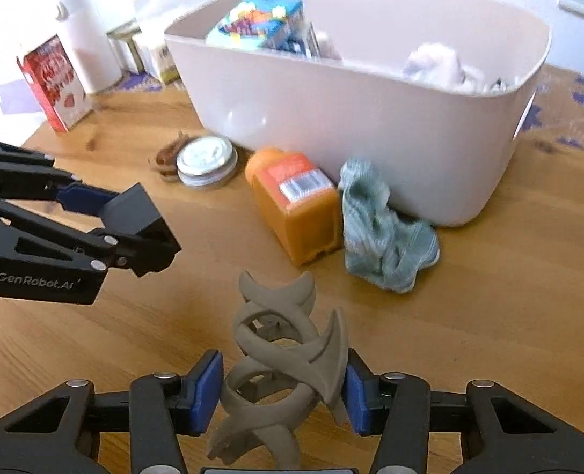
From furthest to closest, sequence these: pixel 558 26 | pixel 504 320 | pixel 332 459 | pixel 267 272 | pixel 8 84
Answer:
pixel 8 84, pixel 558 26, pixel 267 272, pixel 504 320, pixel 332 459

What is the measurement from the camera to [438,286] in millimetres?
244

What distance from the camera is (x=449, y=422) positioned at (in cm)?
8.5

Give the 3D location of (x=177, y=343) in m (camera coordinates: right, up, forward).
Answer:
(-0.073, -0.068, 0.243)

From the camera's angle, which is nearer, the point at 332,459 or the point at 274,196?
the point at 332,459

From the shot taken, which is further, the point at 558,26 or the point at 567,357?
the point at 558,26

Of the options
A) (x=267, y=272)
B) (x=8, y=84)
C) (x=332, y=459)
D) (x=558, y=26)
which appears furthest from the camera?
(x=8, y=84)

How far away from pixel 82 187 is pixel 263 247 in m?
0.130

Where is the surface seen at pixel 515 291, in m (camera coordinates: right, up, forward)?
(0.146, -0.033, 0.232)

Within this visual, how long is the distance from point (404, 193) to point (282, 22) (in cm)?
15.1

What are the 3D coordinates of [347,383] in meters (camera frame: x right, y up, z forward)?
(0.017, -0.043, 0.114)

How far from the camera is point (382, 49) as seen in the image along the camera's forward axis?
1.295 feet

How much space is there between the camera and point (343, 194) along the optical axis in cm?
21.8

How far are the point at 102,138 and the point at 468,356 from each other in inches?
17.21

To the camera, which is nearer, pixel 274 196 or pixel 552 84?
pixel 274 196

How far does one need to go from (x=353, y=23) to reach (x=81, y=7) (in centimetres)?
36.4

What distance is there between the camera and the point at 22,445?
5.3 cm

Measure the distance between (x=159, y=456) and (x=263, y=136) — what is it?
0.277 m

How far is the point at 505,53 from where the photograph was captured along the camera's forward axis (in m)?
0.308

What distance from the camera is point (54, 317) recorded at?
271 mm

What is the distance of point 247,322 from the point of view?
144 mm

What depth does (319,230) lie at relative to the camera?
249 millimetres

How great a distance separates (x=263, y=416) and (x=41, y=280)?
98mm
